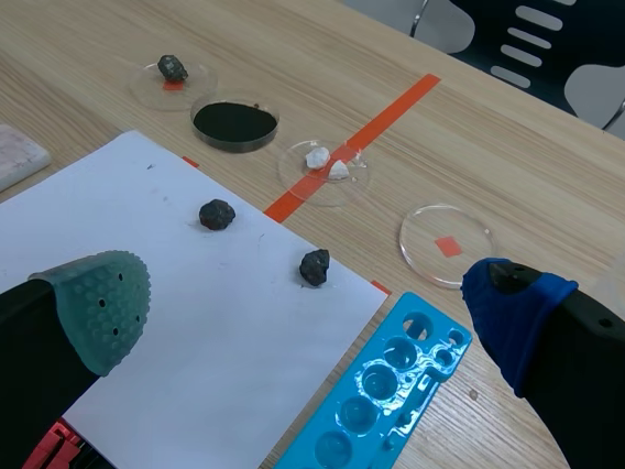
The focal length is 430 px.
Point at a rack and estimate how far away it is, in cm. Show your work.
Location: (369, 412)
Edge pixels: (322, 403), (396, 458)
Apparent span = sqrt((396 - 322)^2 + (458 - 403)^2) = 92 px
True span: about 4.9 cm
Depth = focal length * true span / apparent span = 430 * 4.9 / 92 = 22.9 cm
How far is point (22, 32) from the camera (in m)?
0.481
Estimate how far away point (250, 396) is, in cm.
29.4
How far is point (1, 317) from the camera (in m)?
0.077
